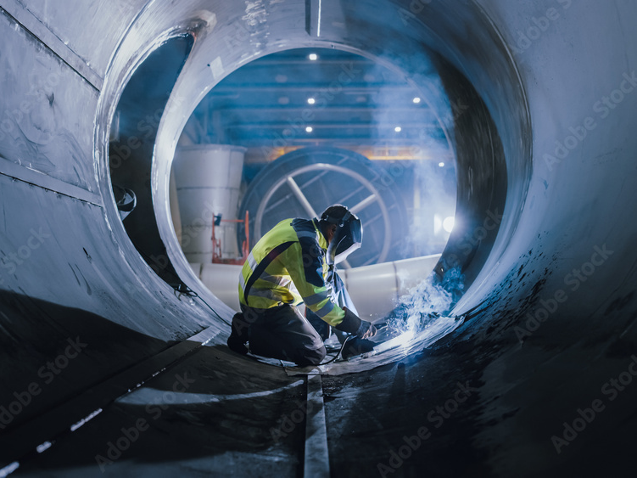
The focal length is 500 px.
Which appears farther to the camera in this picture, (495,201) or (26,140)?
(495,201)

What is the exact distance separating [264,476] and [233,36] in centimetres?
362

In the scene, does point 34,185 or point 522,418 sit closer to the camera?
point 522,418

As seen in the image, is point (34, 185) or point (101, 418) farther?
point (34, 185)

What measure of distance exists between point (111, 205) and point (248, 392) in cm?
144

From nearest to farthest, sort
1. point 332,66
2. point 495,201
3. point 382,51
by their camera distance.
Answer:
point 495,201
point 382,51
point 332,66

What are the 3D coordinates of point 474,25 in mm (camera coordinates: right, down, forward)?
(957, -1310, 2989)

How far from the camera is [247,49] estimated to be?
451cm

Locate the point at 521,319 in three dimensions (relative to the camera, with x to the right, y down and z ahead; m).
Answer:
(0.84, 0.33, 2.01)

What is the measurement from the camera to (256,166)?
10098 mm

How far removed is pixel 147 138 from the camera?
13.4 ft

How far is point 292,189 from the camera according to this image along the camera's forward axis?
27.5 ft

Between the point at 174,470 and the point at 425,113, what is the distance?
814cm

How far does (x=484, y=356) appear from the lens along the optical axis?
6.67ft

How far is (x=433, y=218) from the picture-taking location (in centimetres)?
967

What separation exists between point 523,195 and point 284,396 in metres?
1.76

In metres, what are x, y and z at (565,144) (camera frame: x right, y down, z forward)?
(1.16, -0.44, 2.25)

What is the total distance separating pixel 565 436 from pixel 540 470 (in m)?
0.12

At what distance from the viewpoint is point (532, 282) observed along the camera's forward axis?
220 centimetres

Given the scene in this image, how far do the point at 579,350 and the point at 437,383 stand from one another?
2.32 ft

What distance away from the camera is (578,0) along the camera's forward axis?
6.37 feet

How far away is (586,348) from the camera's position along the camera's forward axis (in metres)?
1.45

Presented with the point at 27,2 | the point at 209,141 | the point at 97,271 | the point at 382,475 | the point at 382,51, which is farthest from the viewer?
the point at 209,141
